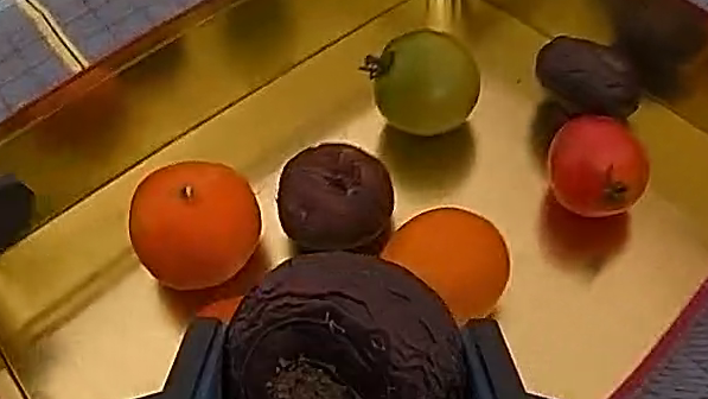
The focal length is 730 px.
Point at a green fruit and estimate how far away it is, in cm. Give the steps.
Pixel: (422, 77)
Edges: (401, 34), (449, 131)
Size in the image = sqrt((449 - 401)^2 + (131 - 34)^2) = 108 px
True size ≈ 3.6 cm
Distance = focal length * true size / size in the image = 730 * 3.6 / 108 = 24.3 cm
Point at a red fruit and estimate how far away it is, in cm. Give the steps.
Pixel: (594, 163)
Edges: (589, 115), (606, 215)
Size in the image = sqrt((606 - 589)^2 + (215 - 115)^2) = 101 px
True size ≈ 3.1 cm
Distance = focal length * true size / size in the image = 730 * 3.1 / 101 = 22.4 cm
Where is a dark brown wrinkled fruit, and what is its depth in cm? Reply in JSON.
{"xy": [344, 382], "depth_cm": 10.2}
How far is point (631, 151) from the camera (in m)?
0.208
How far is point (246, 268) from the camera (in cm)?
22.3
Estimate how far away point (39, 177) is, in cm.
22.6
